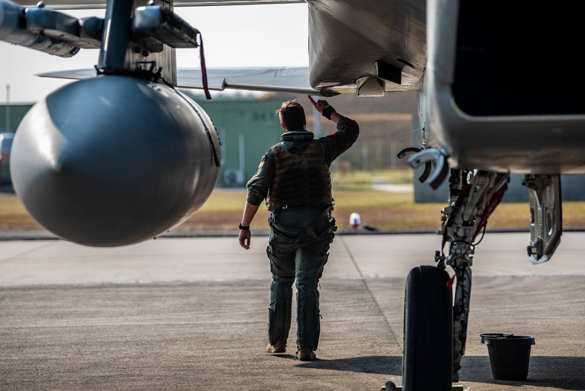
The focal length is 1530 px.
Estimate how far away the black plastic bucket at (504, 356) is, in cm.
928.9
